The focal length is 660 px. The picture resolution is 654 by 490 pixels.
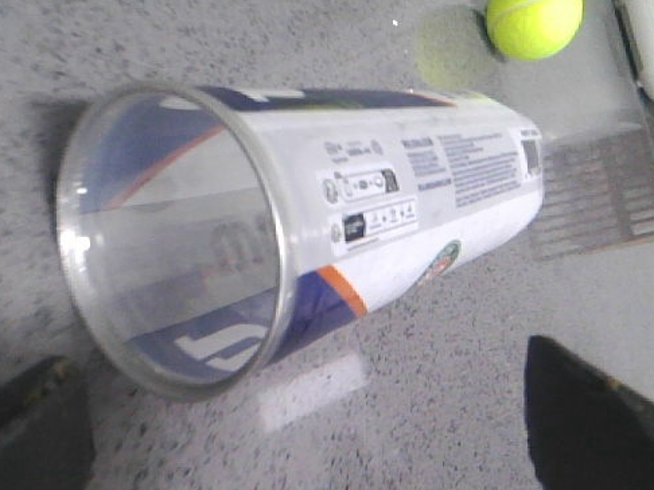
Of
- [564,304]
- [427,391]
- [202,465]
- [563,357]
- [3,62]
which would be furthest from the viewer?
[564,304]

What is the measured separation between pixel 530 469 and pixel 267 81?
262 mm

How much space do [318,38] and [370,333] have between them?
0.449 ft

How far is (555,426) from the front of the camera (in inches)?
3.90

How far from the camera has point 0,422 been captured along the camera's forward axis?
0.266ft

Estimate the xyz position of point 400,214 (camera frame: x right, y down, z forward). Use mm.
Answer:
(20, -8, 180)

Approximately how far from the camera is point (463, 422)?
33.0 centimetres

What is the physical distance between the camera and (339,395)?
10.13 inches

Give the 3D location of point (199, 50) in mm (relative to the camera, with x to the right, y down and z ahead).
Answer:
(-46, -71, 239)

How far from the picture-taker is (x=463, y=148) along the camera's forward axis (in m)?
0.221

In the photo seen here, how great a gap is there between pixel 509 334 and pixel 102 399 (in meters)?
0.281

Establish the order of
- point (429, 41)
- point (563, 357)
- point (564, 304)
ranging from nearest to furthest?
point (563, 357)
point (429, 41)
point (564, 304)

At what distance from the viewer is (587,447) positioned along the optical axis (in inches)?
3.55

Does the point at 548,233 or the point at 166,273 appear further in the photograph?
the point at 548,233

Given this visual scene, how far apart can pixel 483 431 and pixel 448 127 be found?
0.616 feet

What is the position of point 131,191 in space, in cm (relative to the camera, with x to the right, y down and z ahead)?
(-5.8, -1.6, 19.4)

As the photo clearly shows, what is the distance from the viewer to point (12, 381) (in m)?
0.089

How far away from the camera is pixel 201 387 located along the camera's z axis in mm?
182

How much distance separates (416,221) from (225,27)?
0.121 metres

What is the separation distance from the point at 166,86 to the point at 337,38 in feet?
0.595

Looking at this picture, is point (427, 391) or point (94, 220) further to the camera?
point (427, 391)

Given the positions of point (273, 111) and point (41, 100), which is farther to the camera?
point (41, 100)

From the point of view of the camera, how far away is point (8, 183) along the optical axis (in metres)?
0.170
